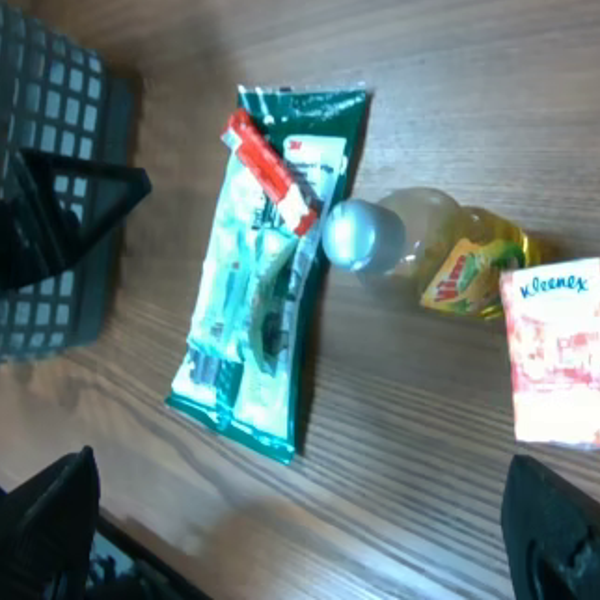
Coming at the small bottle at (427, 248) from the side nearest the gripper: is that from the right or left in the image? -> Left
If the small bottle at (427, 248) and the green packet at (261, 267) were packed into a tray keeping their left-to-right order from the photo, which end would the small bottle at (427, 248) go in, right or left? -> Right
